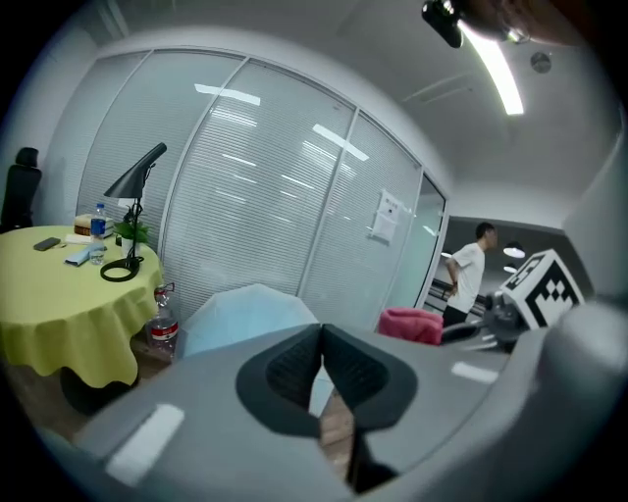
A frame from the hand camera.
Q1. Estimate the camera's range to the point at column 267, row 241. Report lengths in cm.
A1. 109.5

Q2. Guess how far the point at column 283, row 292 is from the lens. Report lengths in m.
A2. 1.211

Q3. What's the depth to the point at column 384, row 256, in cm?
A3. 160.7

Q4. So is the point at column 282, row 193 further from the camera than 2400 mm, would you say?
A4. nope

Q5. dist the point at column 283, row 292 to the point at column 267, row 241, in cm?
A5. 45.0

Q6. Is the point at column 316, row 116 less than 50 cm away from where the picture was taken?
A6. nope

